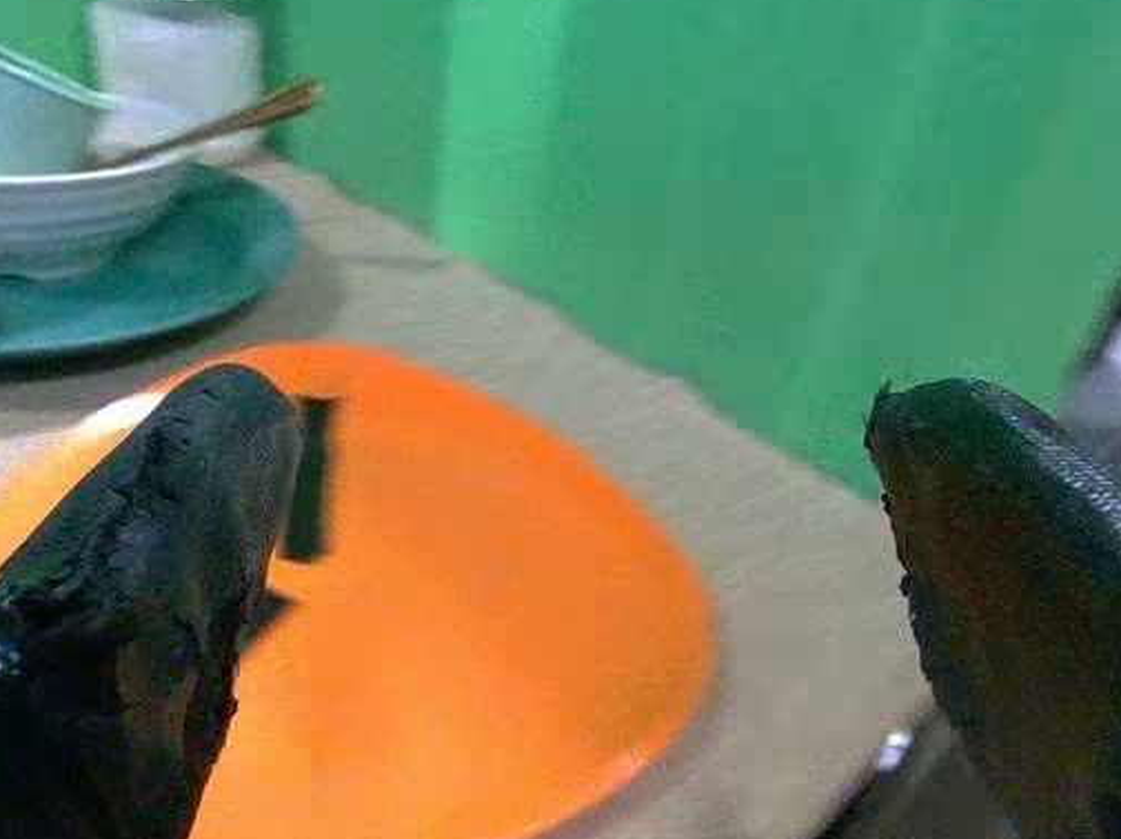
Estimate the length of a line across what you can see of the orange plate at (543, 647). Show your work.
Real size ≈ 12.6 cm
Opposite edges: (279, 619), (711, 666)
Size in pixels = √((711 − 279)² + (666 − 619)²) = 435 px
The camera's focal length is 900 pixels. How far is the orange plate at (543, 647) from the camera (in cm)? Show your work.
Depth = focal length × real size ÷ size in pixels = 900 × 12.6 ÷ 435 = 26.1 cm
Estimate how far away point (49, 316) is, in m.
0.39
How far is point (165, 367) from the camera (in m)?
0.37
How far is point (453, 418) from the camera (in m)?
0.35
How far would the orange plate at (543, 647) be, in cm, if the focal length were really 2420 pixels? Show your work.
Depth = focal length × real size ÷ size in pixels = 2420 × 12.6 ÷ 435 = 70.1 cm
